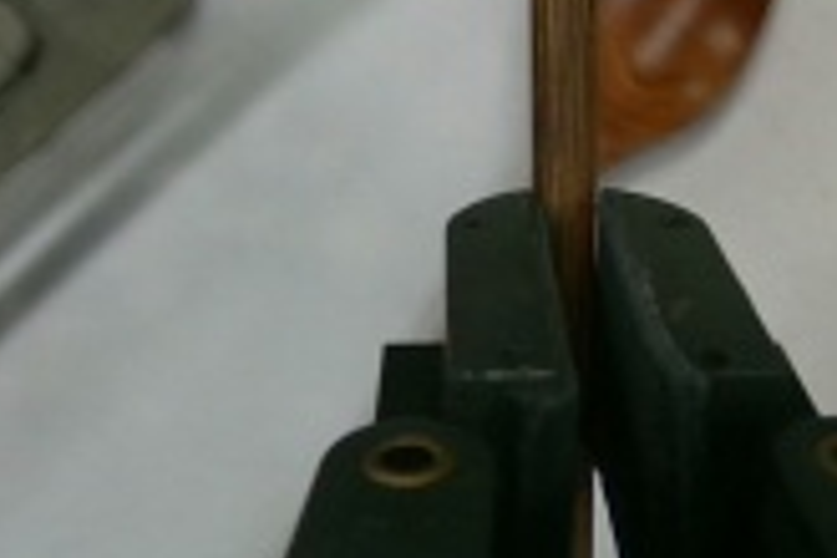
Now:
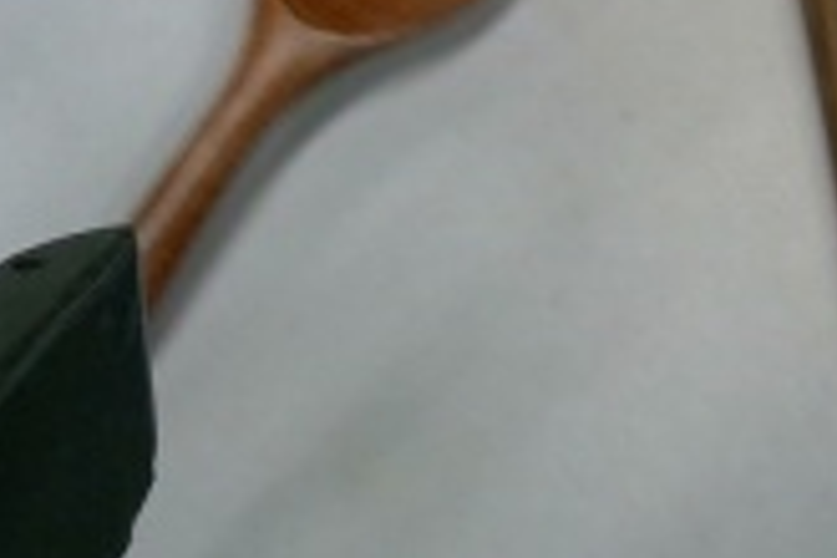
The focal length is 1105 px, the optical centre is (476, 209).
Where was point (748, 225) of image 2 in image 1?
out of view
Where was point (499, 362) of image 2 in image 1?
hidden
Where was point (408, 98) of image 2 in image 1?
[659, 186]
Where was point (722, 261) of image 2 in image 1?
out of view
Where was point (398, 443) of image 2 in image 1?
hidden
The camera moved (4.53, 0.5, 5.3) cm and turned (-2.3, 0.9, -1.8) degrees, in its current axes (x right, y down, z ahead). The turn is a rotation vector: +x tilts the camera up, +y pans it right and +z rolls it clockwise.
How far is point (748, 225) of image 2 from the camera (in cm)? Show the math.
In image 1: out of view, so can't triangulate
Estimated depth ≈ 17.6 cm
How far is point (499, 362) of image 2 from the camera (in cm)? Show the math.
In image 1: hidden, so can't triangulate
Estimated depth ≈ 17.0 cm
